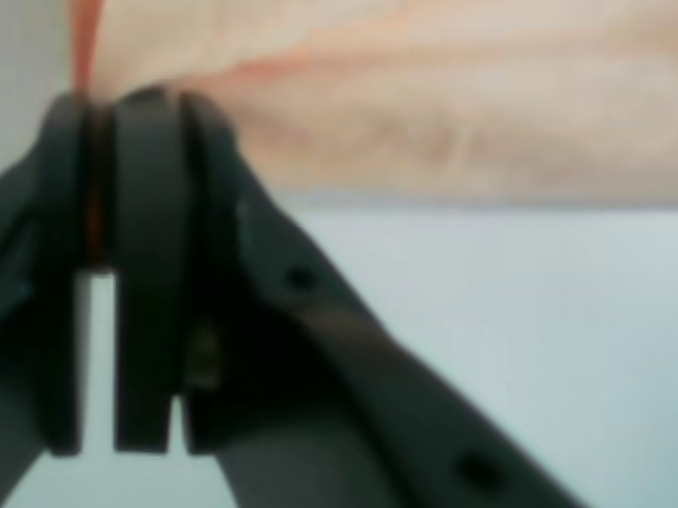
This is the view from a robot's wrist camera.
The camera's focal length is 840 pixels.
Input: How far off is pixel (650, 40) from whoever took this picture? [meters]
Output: about 0.213 meters
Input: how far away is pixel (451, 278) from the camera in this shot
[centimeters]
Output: about 23.5 centimeters
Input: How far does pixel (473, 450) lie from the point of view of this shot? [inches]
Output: about 2.8 inches
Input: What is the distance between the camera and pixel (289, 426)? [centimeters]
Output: about 8.5 centimeters
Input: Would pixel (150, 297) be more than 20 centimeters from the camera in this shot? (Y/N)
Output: N
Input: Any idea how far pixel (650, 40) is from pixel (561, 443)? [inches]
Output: about 4.1 inches
